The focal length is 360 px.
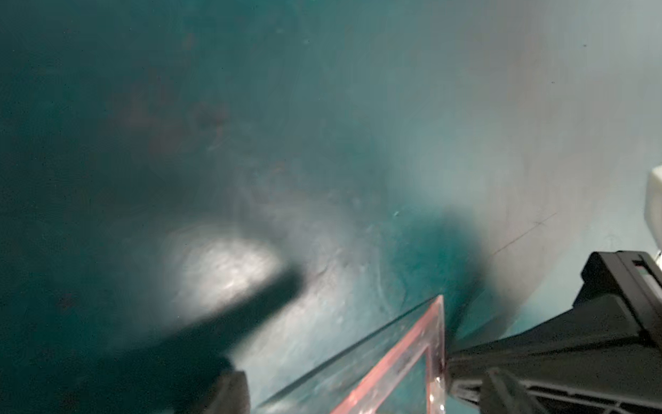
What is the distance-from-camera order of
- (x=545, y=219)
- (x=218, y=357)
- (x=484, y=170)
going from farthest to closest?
(x=545, y=219) > (x=484, y=170) > (x=218, y=357)

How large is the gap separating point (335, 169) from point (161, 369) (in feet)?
0.207

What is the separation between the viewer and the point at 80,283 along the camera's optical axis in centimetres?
7.5

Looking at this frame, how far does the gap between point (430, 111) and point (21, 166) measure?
0.369 feet

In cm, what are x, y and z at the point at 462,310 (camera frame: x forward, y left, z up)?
(16.8, -6.3, -4.6)

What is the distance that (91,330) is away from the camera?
0.077 metres

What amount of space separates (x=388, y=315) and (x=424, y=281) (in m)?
0.022

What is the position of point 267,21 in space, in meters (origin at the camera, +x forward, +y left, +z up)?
(0.086, 0.015, 0.042)

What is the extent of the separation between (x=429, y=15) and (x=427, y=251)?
0.083 meters

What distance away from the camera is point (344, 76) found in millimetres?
103

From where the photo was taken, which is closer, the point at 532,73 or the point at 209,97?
the point at 209,97

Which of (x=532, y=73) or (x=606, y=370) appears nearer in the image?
(x=606, y=370)

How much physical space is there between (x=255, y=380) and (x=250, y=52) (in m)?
0.081

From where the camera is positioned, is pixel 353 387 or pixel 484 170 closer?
pixel 353 387

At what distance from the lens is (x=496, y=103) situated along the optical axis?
15.5 cm

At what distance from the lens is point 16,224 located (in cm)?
6.7

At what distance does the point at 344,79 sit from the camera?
0.338 feet

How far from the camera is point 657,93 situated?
0.351 metres

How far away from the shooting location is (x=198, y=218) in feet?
0.281

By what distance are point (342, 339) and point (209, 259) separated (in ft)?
0.180

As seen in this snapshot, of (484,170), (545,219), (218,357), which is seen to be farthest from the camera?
(545,219)

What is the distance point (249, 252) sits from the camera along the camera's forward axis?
0.311 ft

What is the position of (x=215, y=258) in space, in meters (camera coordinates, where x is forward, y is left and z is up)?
(0.090, 0.027, -0.011)
